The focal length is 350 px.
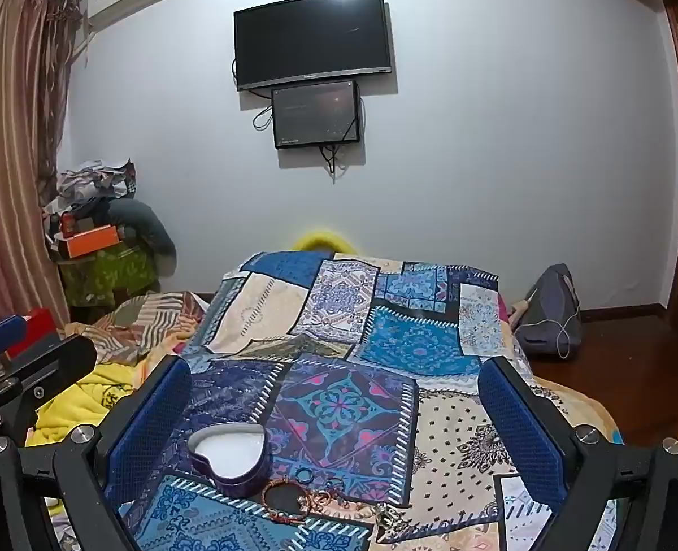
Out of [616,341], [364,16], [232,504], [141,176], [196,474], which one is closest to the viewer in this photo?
[232,504]

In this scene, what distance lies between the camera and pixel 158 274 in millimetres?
1955

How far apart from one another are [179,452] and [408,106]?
5.104 feet

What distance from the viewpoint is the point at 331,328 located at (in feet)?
2.65

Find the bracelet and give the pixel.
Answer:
(286, 500)

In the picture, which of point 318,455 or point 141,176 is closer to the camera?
point 318,455

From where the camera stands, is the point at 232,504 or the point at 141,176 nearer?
the point at 232,504

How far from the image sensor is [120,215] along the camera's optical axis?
1.53 m

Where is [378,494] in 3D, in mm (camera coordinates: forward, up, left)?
(339, -249, -46)

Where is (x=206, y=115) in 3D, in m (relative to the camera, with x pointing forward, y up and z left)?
(1.594, 0.832, 0.690)

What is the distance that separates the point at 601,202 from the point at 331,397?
5.778ft

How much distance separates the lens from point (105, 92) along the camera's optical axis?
1.61 metres

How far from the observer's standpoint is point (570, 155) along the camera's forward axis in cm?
137.6

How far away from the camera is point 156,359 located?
70.8cm

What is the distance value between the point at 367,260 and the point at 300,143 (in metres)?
0.78

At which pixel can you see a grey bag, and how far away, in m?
[549, 311], 1.392 m

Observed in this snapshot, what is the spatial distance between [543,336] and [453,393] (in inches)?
44.14

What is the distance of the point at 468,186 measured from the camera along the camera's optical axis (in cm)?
152.6

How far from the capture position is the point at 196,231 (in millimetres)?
1819
